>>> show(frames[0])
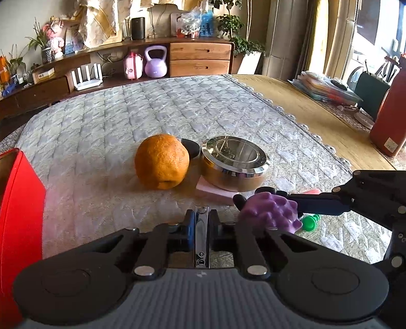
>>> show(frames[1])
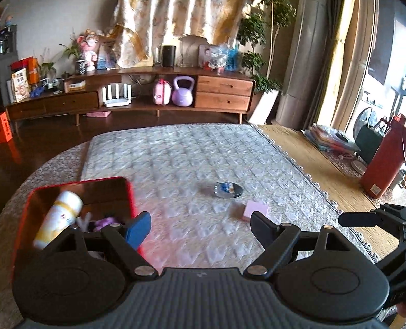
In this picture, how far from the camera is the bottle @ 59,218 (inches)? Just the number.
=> 8.3
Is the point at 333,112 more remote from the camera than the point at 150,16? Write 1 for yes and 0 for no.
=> 1
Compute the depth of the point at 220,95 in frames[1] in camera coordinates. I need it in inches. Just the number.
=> 63.8
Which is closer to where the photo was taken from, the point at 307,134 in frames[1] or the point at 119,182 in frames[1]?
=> point at 119,182 in frames[1]
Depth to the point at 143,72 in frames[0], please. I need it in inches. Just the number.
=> 55.9
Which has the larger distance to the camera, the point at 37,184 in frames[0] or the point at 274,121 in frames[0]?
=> point at 274,121 in frames[0]
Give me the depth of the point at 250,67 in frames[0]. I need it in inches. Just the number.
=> 62.1
